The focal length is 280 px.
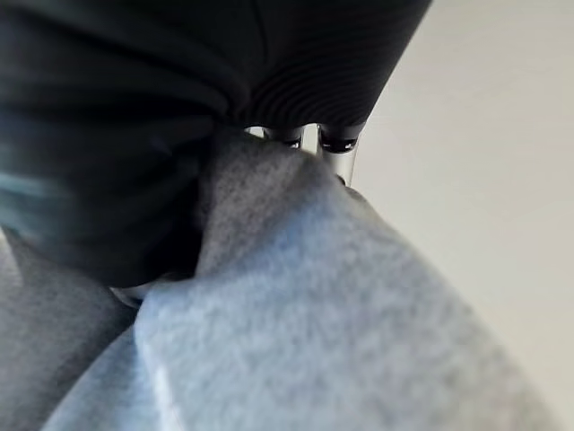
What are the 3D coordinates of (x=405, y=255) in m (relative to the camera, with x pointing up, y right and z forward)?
(-0.006, 0.030, 0.064)

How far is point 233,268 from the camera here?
0.239ft

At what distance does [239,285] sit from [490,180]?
516mm

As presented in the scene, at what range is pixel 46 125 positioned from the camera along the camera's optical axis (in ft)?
0.16

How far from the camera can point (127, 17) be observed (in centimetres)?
4.0

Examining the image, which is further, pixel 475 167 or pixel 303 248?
pixel 475 167

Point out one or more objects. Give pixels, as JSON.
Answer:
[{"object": "cloth", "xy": [305, 314]}]

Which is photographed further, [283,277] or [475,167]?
[475,167]

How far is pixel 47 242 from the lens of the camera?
7.0cm

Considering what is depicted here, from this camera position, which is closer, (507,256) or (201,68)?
(201,68)

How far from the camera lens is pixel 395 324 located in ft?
0.19

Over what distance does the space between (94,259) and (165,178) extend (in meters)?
0.03

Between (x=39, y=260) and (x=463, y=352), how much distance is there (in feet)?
0.34

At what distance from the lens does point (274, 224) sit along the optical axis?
74 millimetres

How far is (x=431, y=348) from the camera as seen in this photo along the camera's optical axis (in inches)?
2.13

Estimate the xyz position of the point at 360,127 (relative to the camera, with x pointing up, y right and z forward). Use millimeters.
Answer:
(37, 31, 102)

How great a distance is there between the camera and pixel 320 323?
0.06 metres
